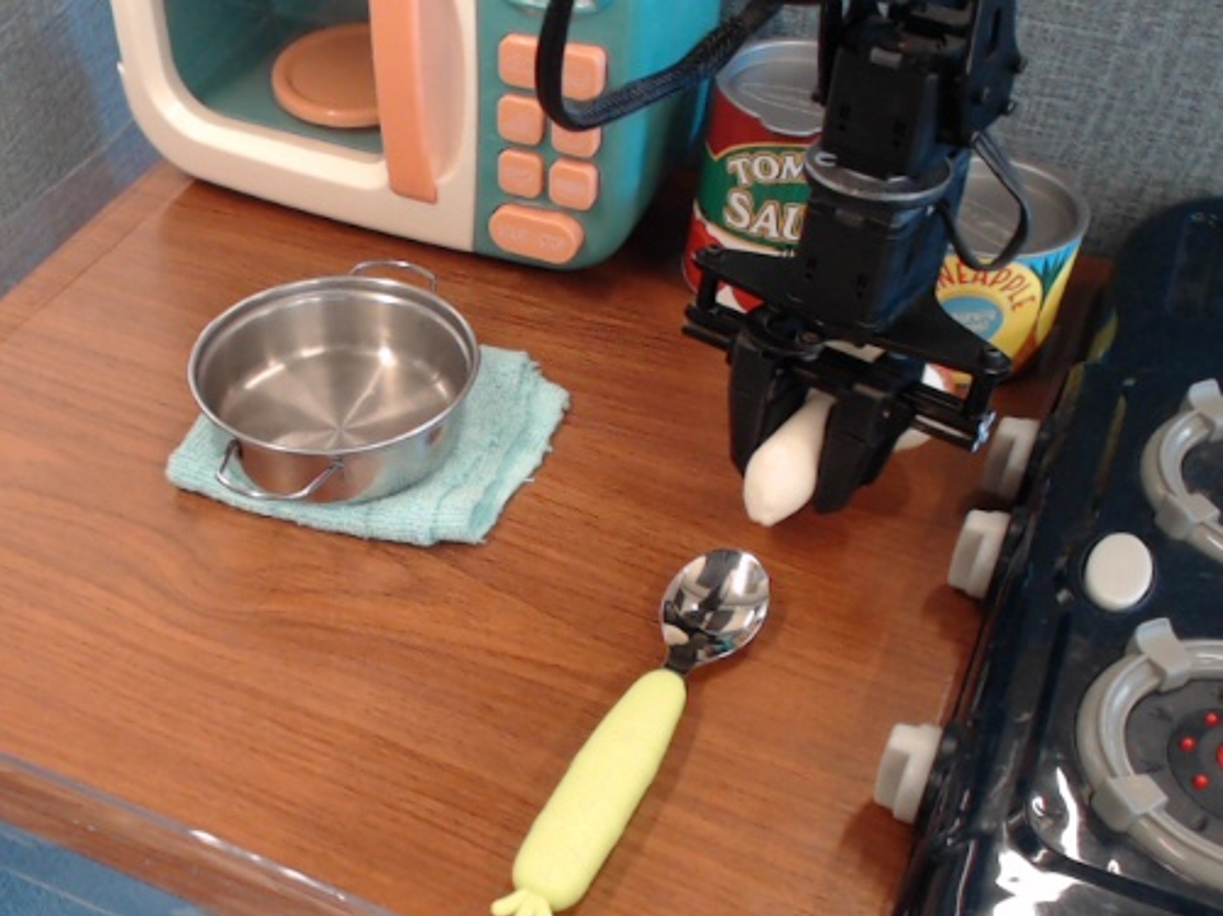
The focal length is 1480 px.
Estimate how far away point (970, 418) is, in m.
0.431
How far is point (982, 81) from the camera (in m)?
0.390
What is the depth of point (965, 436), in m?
0.435
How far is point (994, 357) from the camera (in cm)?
42.2
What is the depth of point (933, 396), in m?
0.439
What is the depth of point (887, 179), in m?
0.405
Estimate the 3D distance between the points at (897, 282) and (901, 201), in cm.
3.2
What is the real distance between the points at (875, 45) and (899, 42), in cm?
0.7
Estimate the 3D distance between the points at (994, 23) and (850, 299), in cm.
8.1
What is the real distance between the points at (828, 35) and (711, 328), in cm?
10.2
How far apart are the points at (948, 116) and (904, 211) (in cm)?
2.7
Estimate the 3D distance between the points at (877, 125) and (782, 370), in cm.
8.8
